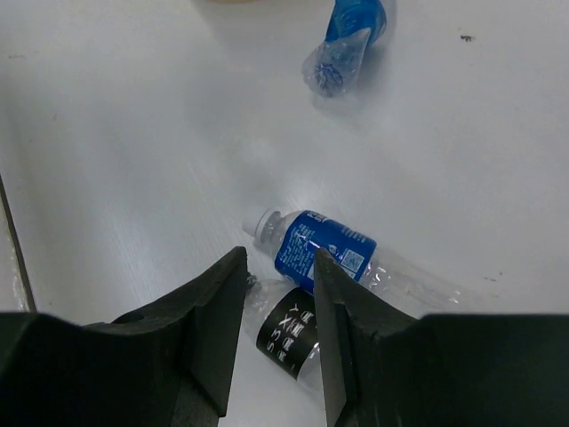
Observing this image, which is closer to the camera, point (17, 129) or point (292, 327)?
point (292, 327)

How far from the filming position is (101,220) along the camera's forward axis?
0.377 m

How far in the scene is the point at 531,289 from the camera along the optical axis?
0.309 m

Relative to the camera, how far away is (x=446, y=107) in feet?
1.221

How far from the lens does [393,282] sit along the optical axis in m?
0.320

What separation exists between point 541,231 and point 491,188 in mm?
59

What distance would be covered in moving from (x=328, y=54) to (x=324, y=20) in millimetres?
124

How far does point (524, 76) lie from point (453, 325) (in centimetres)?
44.2

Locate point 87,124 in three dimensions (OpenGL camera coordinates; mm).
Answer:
(-247, 104, -417)

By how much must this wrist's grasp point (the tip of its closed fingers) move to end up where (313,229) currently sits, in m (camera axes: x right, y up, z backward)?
(0.023, 0.004, -0.137)

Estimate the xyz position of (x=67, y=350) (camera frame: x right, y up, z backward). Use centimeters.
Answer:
(-2.5, -1.5, -3.8)

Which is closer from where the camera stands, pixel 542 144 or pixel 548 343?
pixel 548 343

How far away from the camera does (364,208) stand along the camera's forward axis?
1.143 ft

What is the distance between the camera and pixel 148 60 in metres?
0.438

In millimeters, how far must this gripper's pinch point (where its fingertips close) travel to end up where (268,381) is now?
209

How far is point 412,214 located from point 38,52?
520 millimetres

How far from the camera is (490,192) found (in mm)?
339

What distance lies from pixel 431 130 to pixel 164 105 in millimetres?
305

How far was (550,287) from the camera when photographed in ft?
1.009

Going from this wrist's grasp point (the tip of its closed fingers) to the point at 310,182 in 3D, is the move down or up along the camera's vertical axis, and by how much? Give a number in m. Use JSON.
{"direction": "up", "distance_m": 0.048}

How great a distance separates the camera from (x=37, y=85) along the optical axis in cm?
44.6

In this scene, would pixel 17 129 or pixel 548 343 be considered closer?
pixel 548 343

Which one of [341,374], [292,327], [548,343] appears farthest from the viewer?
[292,327]

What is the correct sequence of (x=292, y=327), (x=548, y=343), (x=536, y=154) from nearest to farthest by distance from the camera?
(x=548, y=343) < (x=292, y=327) < (x=536, y=154)

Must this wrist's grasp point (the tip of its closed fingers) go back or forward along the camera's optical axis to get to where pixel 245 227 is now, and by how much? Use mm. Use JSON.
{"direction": "forward", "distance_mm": 167}

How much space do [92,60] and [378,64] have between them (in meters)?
0.363

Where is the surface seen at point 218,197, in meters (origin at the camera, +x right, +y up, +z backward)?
(-0.078, 0.015, -0.369)
